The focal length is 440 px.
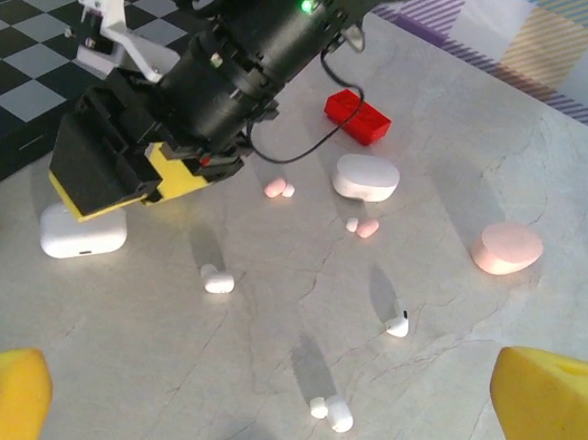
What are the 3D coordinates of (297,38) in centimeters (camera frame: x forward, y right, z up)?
(22.5, 0.2, 9.4)

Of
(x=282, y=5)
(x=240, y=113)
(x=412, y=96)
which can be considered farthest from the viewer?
(x=412, y=96)

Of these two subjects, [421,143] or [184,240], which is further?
[421,143]

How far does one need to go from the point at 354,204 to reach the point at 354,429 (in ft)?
0.626

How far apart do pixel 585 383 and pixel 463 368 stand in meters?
0.273

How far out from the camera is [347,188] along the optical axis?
15.43 inches

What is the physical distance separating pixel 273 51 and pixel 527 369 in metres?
0.192

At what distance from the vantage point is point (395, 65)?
0.576 meters

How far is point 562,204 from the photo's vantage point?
1.531 ft

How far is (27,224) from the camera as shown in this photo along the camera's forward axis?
0.316m

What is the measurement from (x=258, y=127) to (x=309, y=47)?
0.213 m

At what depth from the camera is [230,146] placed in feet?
0.944

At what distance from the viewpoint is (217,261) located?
1.097 feet

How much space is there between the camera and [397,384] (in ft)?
1.001

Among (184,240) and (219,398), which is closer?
(219,398)

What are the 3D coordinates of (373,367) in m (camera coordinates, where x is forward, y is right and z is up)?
(0.309, 0.054, -0.102)

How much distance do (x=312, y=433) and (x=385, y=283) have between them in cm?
13.0

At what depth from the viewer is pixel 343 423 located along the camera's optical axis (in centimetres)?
27.0

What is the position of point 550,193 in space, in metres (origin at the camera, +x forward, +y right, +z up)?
(0.473, 0.269, 0.028)

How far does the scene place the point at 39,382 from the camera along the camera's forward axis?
8.8 centimetres

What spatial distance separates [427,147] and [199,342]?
32.1cm

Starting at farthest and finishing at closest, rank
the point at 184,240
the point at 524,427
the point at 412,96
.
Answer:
the point at 412,96 → the point at 184,240 → the point at 524,427

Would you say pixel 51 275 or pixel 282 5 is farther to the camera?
pixel 51 275
